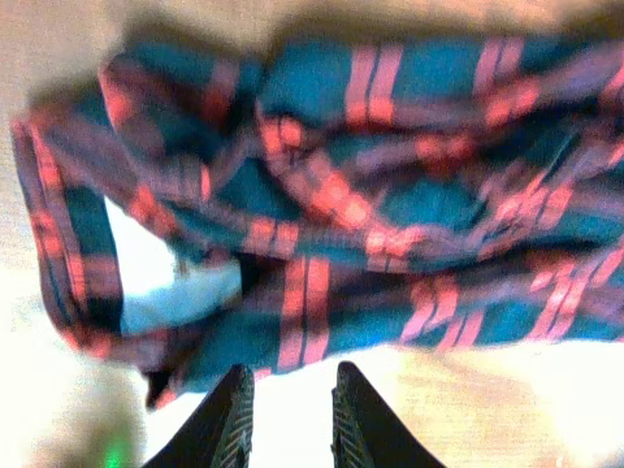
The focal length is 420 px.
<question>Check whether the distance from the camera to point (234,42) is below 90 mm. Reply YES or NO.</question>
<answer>NO</answer>
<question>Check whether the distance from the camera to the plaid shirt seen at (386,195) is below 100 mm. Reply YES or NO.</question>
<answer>NO</answer>
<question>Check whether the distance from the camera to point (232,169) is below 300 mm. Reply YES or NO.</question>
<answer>YES</answer>
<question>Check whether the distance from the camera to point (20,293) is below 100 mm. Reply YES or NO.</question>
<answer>NO</answer>
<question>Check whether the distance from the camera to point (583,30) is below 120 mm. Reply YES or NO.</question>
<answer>NO</answer>
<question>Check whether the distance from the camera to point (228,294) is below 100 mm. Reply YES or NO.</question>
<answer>NO</answer>
